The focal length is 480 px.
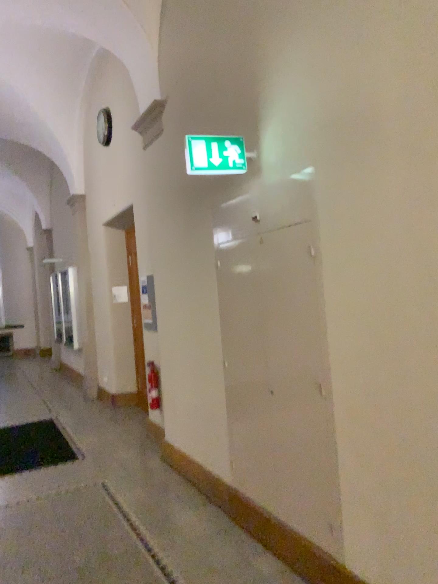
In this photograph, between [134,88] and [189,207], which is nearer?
[189,207]

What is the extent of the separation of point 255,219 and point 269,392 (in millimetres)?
1048

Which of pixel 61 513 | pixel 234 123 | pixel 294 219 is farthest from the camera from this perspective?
pixel 61 513

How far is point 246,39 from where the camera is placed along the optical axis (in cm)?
288

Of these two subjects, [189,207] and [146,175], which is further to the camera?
[146,175]

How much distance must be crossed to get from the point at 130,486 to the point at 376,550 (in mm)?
2548

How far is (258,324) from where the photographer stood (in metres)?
2.97

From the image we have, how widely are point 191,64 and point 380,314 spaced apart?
252 centimetres

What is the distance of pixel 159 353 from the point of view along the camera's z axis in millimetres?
4637

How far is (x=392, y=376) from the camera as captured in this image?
2.02 metres

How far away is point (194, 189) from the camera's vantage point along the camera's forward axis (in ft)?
12.3

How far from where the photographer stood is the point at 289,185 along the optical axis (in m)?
2.59

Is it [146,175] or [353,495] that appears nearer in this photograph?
[353,495]

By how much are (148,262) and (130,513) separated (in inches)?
92.6

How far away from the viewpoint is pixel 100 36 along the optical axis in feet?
14.4

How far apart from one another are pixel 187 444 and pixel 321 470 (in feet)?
6.16

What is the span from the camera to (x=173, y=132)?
4020 mm

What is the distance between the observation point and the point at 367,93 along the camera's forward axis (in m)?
2.05

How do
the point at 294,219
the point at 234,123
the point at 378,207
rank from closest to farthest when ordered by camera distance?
the point at 378,207, the point at 294,219, the point at 234,123

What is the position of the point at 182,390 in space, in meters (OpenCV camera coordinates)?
(-0.30, 0.89, 4.13)

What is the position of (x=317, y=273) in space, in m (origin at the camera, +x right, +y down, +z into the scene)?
(0.50, -0.06, 2.43)

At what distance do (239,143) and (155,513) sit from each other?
2725 mm

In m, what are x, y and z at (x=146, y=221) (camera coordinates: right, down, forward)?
(-0.73, -0.65, 4.89)
